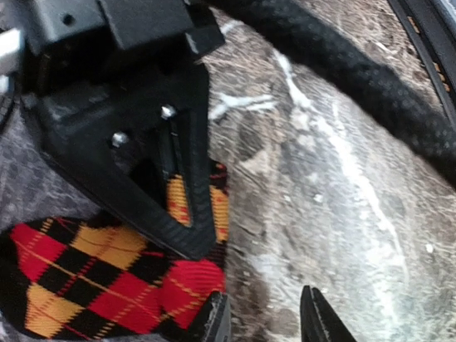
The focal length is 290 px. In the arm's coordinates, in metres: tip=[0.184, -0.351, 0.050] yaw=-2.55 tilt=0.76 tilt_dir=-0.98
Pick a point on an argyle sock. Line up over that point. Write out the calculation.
Argyle sock: pixel (81, 280)
Where the gripper would land: (265, 287)
Gap right in the picture ≈ -0.101 m
Gap up in the picture ≈ -0.005 m, ignoring height (the point only appears above the landing spot because of the viewpoint)
Picture right, in the arm's axes = (cos(yaw), sin(yaw)) = (cos(-2.55), sin(-2.55)) = (-0.830, -0.558)
Picture up, in the arm's axes = (-sin(yaw), cos(yaw)) = (0.558, -0.830)
Move = gap right * picture right + gap up * picture up = -0.101 * (-0.830, -0.558) + (-0.005) * (0.558, -0.830) = (0.081, 0.061) m
New position = tip + move = (0.184, -0.351) + (0.081, 0.061) = (0.265, -0.290) m
Length of the move = sqrt(0.081^2 + 0.061^2) = 0.101 m
Lined up before the move (within 0.02 m)? 0.101 >= 0.02, so no
